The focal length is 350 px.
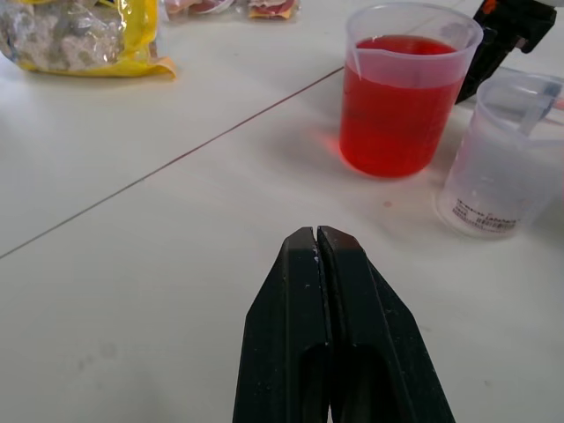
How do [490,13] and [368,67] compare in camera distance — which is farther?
[490,13]

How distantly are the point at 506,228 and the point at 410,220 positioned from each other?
0.06 meters

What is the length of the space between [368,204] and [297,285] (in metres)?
0.21

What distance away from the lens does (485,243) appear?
243mm

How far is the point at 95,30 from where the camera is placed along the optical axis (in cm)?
35.9

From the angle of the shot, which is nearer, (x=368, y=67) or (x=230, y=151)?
(x=368, y=67)

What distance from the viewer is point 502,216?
0.23 m

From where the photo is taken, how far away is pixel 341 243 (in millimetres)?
80

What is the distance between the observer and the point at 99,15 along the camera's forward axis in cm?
35.5

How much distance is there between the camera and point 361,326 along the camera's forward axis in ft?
0.20

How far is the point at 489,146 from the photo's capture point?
20.8cm

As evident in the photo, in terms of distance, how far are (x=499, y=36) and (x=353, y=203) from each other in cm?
18.9

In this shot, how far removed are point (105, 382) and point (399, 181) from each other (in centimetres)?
24.7

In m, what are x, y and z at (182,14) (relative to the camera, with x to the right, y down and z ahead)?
(-0.144, -0.289, 0.487)

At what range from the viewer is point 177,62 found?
42.1 cm

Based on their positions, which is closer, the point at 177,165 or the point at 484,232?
the point at 484,232

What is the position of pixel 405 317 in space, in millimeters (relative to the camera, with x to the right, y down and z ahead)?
(23, 19, 66)
